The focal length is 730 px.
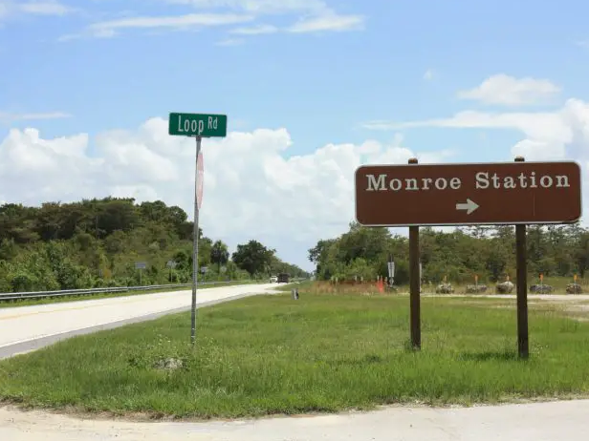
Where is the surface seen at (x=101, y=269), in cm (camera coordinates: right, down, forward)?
(-2043, 522, 7762)

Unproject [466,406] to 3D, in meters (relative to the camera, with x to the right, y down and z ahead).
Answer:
(2.08, 2.26, 8.81)

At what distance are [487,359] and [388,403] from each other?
3.46 metres

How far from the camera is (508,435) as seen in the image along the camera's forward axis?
7.37 meters

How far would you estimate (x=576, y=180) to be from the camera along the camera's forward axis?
12708mm

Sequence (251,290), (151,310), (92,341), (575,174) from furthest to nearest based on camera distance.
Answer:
(251,290), (151,310), (92,341), (575,174)

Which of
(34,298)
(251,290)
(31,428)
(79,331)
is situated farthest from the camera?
(251,290)

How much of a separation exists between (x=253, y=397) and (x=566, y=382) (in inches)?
169

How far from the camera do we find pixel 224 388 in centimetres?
951

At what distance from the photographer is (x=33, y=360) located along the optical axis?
1274cm

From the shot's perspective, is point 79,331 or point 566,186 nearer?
point 566,186

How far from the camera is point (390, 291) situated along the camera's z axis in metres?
53.1

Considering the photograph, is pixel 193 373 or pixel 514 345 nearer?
pixel 193 373

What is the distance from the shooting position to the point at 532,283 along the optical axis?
5831cm

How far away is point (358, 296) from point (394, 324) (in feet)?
79.6

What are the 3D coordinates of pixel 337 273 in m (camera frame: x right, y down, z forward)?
(4.40, 5.48, 75.23)

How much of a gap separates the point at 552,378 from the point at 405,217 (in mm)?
4099

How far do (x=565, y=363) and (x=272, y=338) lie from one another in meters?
7.00

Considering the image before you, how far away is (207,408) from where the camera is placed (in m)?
8.50

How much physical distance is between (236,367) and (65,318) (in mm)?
18514

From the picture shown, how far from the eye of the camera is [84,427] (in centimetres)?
802

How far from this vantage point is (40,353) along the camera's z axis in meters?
13.8

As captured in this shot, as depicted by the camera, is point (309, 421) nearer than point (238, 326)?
Yes
